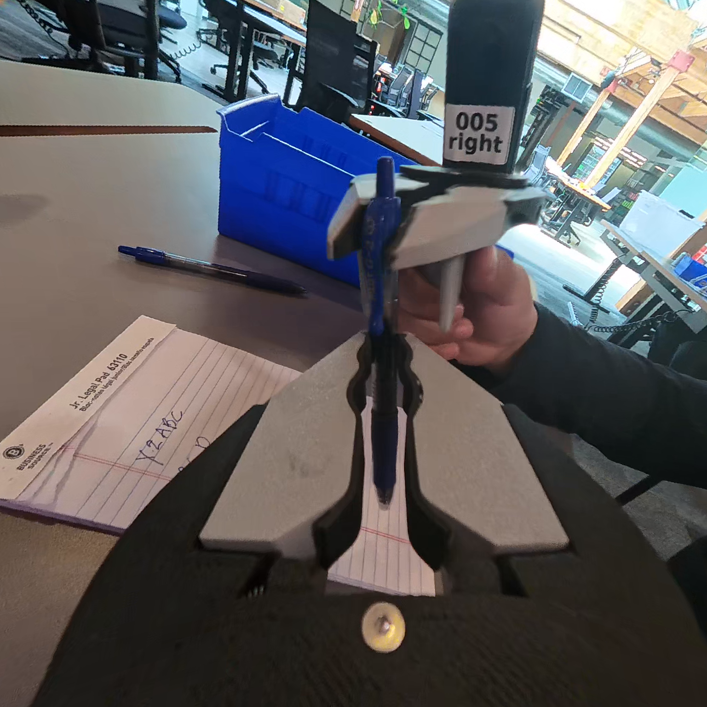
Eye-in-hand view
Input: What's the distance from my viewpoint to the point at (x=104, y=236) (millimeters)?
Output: 310 millimeters
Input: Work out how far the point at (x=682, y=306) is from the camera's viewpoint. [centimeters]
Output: 186 centimeters
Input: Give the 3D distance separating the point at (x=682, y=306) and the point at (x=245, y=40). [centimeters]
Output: 436 centimeters
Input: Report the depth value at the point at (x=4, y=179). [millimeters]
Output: 318 millimeters
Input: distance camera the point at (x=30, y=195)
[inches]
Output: 12 inches
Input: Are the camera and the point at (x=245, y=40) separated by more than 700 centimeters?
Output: no
